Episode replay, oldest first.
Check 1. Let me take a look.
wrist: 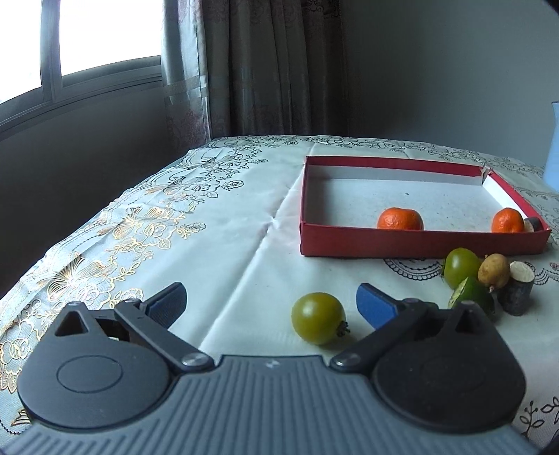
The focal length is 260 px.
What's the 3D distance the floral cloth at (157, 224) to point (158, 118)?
594 millimeters
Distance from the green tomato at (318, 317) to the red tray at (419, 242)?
123 millimeters
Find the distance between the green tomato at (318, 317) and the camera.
141 millimeters
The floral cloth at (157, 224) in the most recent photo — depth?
298 millimeters
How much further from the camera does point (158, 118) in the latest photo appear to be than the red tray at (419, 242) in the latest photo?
536 millimeters
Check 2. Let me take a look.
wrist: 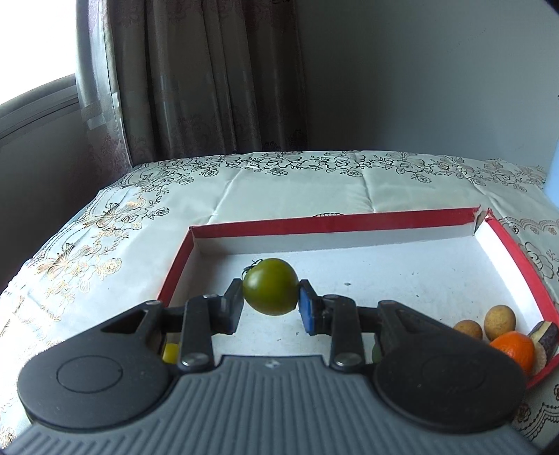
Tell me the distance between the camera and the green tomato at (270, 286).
135 millimeters
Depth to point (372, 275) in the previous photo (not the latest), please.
203 millimeters
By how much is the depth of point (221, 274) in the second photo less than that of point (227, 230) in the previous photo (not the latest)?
48 millimeters
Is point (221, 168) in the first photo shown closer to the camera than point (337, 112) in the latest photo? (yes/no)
yes
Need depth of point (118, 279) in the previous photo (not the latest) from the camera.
214 millimeters
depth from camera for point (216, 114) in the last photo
718 millimeters
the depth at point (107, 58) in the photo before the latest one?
564 millimeters
